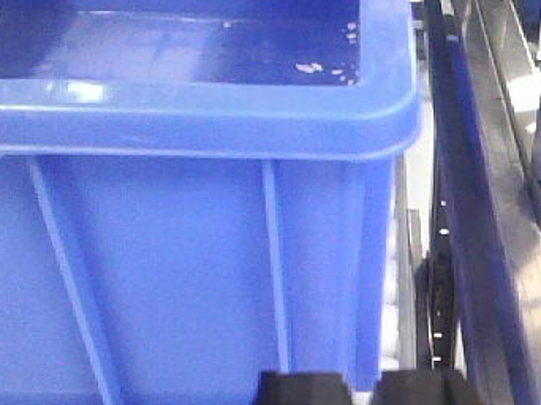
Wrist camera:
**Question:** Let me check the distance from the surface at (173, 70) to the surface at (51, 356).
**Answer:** 341 mm

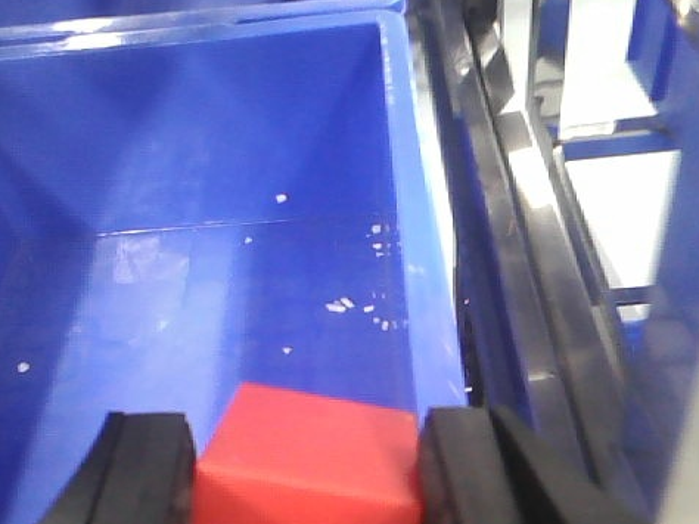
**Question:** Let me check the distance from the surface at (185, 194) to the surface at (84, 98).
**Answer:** 106 mm

